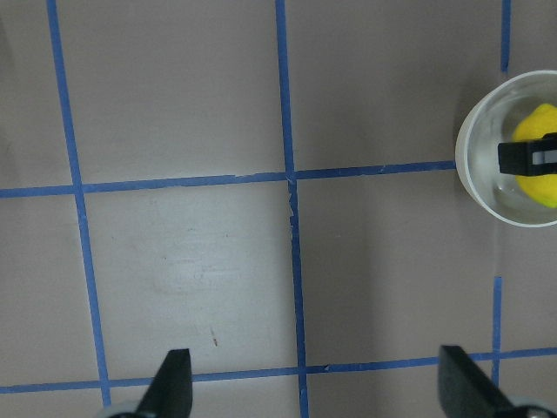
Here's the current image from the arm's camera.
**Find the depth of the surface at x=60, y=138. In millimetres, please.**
Around 445 mm

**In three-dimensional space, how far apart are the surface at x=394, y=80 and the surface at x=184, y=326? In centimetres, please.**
Around 37.3 cm

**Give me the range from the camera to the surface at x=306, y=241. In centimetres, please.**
Around 47.1 cm

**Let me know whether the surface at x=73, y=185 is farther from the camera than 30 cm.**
Yes

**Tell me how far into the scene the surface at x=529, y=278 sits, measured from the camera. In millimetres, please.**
Around 485 mm

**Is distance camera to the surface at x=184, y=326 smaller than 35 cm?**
No

